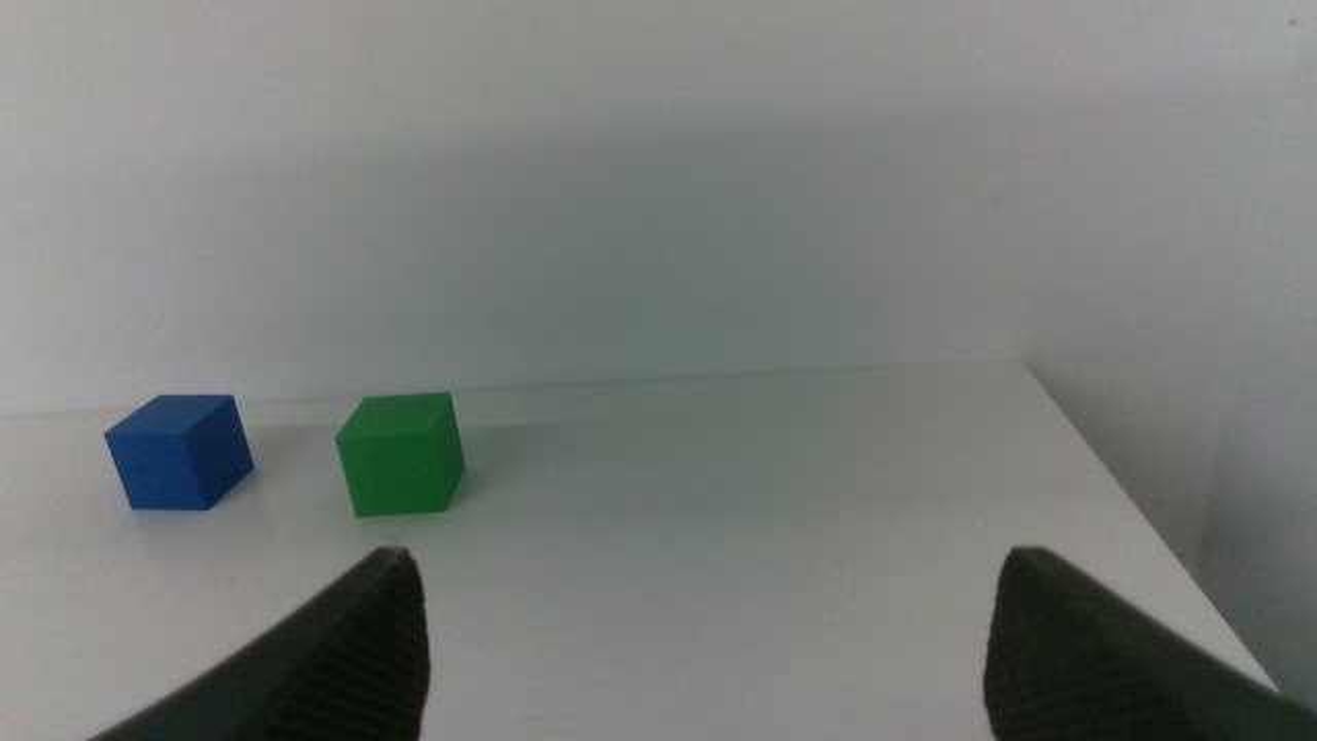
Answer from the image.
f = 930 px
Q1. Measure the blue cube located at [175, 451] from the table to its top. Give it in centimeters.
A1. about 5.4 centimetres

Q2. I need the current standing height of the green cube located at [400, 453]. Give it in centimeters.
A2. about 5.2 centimetres

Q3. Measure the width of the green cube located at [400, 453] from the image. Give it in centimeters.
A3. about 6.8 centimetres

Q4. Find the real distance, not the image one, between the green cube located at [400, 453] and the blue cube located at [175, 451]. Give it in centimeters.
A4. about 13.7 centimetres

